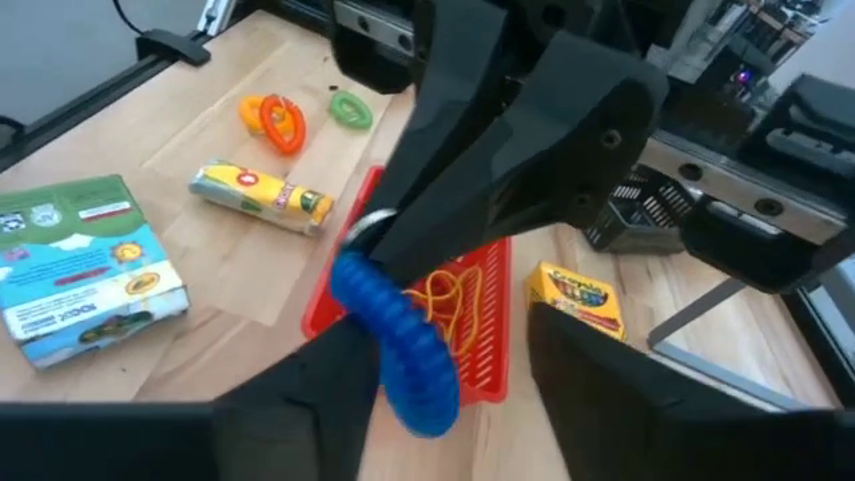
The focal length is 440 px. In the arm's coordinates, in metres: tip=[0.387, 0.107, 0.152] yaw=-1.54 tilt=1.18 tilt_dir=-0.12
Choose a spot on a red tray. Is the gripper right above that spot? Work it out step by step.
Red tray: pixel (470, 321)
Spot straight below the gripper: below the image
Error right in the image ≈ 0.076 m
Error up in the image ≈ 0.113 m
Image right, in the arm's axes = (cos(yaw), sin(yaw)) = (cos(-1.54), sin(-1.54)) = (0.031, -1.000)
Image up, in the arm's axes = (-sin(yaw), cos(yaw)) = (1.000, 0.031)
Move = error right * image right + error up * image up = 0.076 * (0.031, -1.000) + 0.113 * (1.000, 0.031) = (0.115, -0.072) m
Goal = tip + move = (0.387, 0.107) + (0.115, -0.072) = (0.502, 0.035) m
Length of the move = sqrt(0.115^2 + (-0.072)^2) = 0.136 m
Lined up (within 0.02 m)? 0.136 >= 0.02, so no
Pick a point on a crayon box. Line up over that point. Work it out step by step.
Crayon box: pixel (579, 297)
Spot straight below the gripper: below the image
Error right in the image ≈ 0.174 m
Error up in the image ≈ 0.156 m
Image right, in the arm's axes = (cos(yaw), sin(yaw)) = (cos(-1.54), sin(-1.54)) = (0.031, -1.000)
Image up, in the arm's axes = (-sin(yaw), cos(yaw)) = (1.000, 0.031)
Move = error right * image right + error up * image up = 0.174 * (0.031, -1.000) + 0.156 * (1.000, 0.031) = (0.161, -0.169) m
Goal = tip + move = (0.387, 0.107) + (0.161, -0.169) = (0.548, -0.062) m
Length of the move = sqrt(0.161^2 + (-0.169)^2) = 0.233 m
Lined up before moving (within 0.02 m)? 0.233 >= 0.02, so no
